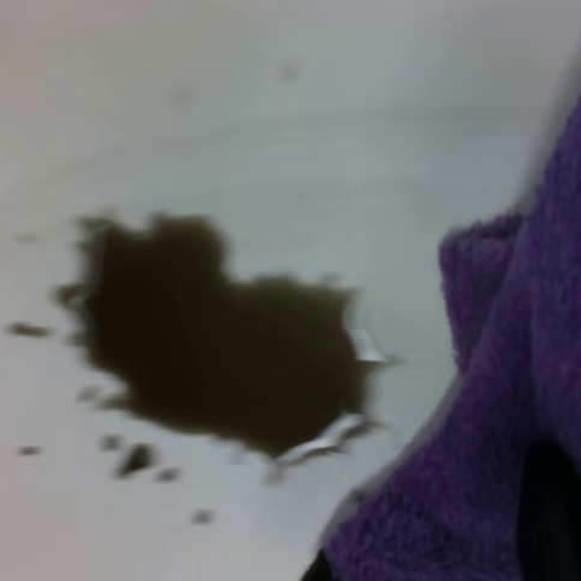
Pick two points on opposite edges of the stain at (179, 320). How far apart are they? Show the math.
Real size: about 6.4 cm
Opposite edges: (69, 284), (366, 381)
Size in the image = sqrt((366 - 69)^2 + (381 - 284)^2) = 312 px
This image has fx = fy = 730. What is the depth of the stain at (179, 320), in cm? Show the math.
Depth = focal length * real size / size in the image = 730 * 6.4 / 312 = 15.0 cm
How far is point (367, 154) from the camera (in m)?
0.135
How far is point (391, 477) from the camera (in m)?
0.146
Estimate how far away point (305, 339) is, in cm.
14.4
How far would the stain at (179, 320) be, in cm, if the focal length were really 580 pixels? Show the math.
Depth = focal length * real size / size in the image = 580 * 6.4 / 312 = 11.9 cm
